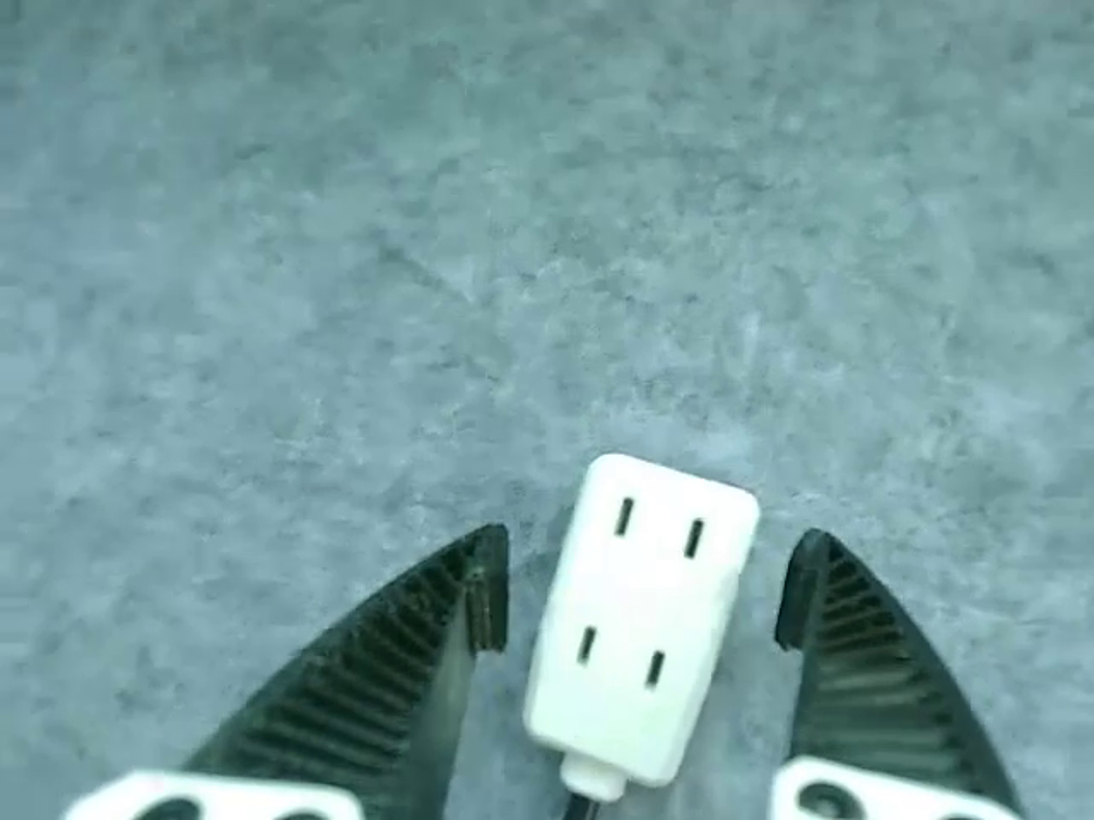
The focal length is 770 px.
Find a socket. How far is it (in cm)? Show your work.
Location: (643, 598)
Edge pixels: (545, 610), (715, 660)
Apparent span = √((715 - 545)² + (660 - 610)²) = 177 px
Actual span ≈ 2.9 cm
Distance from the camera = focal length × actual span / apparent span = 770 × 2.9 / 177 = 12.6 cm
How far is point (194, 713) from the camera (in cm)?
15.9
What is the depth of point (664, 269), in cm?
15.5
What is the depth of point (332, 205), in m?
0.17
